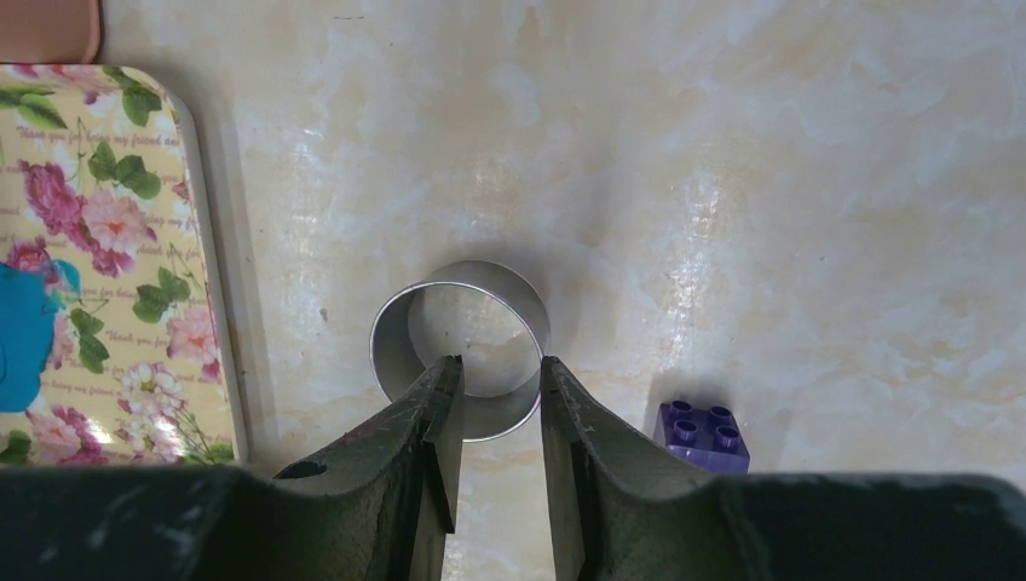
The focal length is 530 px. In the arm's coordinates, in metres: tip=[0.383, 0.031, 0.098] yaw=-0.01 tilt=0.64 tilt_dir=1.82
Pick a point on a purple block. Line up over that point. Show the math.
Purple block: pixel (696, 432)
Where the gripper would land: (527, 313)
Gap right in the image: about 0.066 m
Gap up in the image: about -0.044 m
Image right, in the arm's axes = (cos(yaw), sin(yaw)) = (cos(-0.01), sin(-0.01)) = (1.000, -0.010)
Image up, in the arm's axes = (-sin(yaw), cos(yaw)) = (0.010, 1.000)
Move = gap right * image right + gap up * image up = 0.066 * (1.000, -0.010) + (-0.044) * (0.010, 1.000) = (0.066, -0.045) m
New position = tip + move = (0.383, 0.031) + (0.066, -0.045) = (0.449, -0.014) m
Distance to move = sqrt(0.066^2 + (-0.045)^2) = 0.080 m
Already lined up (within 0.02 m)? 0.080 >= 0.02, so no
